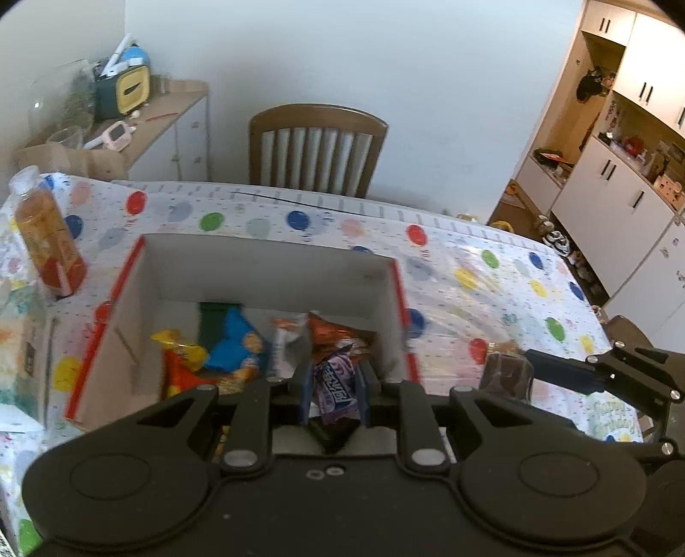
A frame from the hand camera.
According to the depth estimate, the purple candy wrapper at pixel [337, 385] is 13.7cm from the camera.
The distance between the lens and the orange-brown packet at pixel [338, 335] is 31.3cm.
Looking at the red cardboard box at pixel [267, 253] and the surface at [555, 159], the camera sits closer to the red cardboard box at pixel [267, 253].
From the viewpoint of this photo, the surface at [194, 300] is 36.6cm away.
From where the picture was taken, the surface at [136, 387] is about 28.5cm away.
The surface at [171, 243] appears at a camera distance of 30.3cm.
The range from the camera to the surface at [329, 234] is 50.3cm.
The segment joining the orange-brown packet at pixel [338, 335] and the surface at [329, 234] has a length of 23.3cm.
